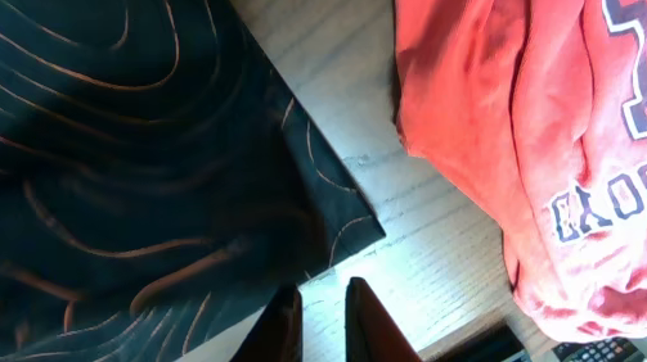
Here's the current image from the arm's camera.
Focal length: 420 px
**Would you need to slide right to line up with the red shirt seen at x=565, y=34?**
Yes.

**Determine the vertical component, in the gripper camera image, of the red shirt seen at x=565, y=34's offset from the gripper's pointing line. Tell me briefly.**
4.8 cm up relative to the gripper axis.

**What forward distance along the tool axis separates the fingertips from the red shirt seen at x=565, y=34? Tell me briefly.**
10.1 cm.

